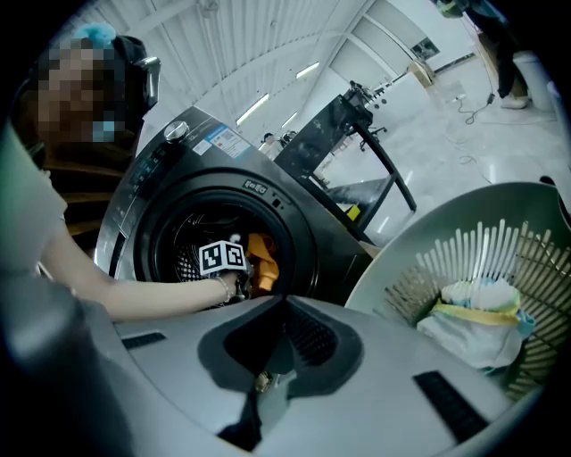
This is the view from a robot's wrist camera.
### How far is the spot at x=205, y=266 from where the picture was taken? Measure in centimetres. Leave out the unit.
25.9

### What is the range offset of the spot at x=304, y=133 behind the washing machine located at x=298, y=228? Measure in centimetres. Leave out the unit.
11.1

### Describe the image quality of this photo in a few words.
Wide-angle distortion, slightly soft, with dark corners.

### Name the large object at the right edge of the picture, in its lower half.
It is a greenish slatted laundry basket with some fabric in it.

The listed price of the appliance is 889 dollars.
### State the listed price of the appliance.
The listed price of the appliance is 889 dollars.

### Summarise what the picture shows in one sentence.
A fisheye view shows a person with a pixelated face reaching into a front-loading washing machine, with a slatted basket holding cloth nearby in a bright white room.

